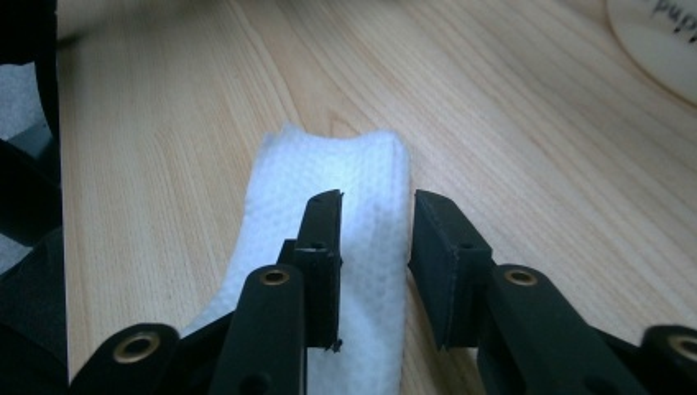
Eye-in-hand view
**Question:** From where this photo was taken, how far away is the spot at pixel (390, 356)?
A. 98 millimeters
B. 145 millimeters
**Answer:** A

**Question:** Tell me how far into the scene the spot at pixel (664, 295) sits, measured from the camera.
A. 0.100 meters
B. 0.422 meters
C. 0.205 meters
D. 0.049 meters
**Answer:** A

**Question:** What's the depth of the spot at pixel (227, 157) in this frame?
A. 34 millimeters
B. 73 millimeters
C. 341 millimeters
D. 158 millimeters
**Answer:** D

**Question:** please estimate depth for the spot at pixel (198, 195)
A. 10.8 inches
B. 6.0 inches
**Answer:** B

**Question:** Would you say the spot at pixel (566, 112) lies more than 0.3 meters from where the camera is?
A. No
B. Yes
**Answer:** A

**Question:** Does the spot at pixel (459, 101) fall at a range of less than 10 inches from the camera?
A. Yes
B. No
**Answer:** A

